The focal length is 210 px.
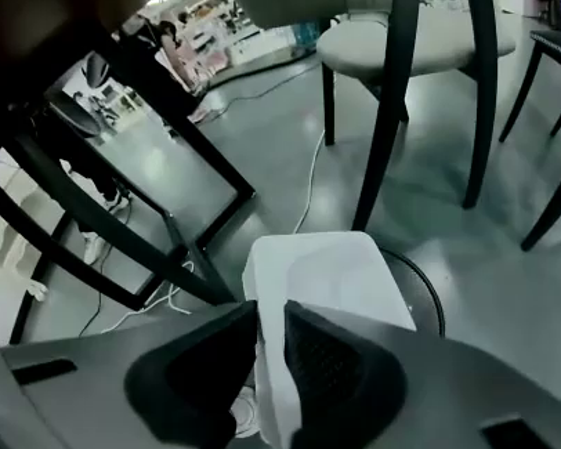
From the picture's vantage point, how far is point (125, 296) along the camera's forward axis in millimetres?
632

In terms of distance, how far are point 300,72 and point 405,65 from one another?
156.7 centimetres

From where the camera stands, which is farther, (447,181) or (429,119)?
(429,119)

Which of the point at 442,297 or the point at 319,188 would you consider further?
the point at 319,188

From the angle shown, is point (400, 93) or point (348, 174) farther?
point (348, 174)

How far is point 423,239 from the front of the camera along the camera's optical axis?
0.51 meters

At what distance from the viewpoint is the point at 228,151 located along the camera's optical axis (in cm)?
109.5

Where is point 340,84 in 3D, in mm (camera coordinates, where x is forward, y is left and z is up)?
(1056, -366, 817)

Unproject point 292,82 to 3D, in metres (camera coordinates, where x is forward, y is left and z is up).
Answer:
(1.342, -0.096, 1.051)

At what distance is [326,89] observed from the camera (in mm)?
621

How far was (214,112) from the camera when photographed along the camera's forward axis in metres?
1.56

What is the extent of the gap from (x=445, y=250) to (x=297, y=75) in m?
1.56

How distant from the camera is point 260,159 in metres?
0.94

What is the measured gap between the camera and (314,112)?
100.1 cm

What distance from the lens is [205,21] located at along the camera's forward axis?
5.883 ft

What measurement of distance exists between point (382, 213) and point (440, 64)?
0.43 metres

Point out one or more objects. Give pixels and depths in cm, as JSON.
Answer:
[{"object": "chair", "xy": [412, 36], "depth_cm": 16.8}]

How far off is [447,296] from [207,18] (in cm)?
327.0
